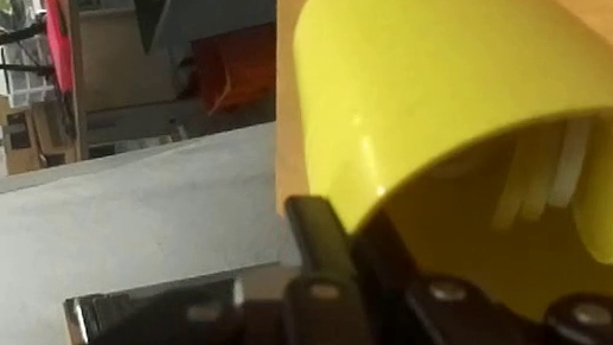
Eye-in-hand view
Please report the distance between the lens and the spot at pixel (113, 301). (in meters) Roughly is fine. approx. 1.71 meters
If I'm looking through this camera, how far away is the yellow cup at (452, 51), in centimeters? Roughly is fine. approx. 16 centimeters
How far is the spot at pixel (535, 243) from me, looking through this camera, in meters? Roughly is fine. approx. 0.20 meters
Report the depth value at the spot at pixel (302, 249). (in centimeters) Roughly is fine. approx. 15 centimeters
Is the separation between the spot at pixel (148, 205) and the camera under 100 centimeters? no
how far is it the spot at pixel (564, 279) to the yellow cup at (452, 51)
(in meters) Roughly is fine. approx. 0.06 meters
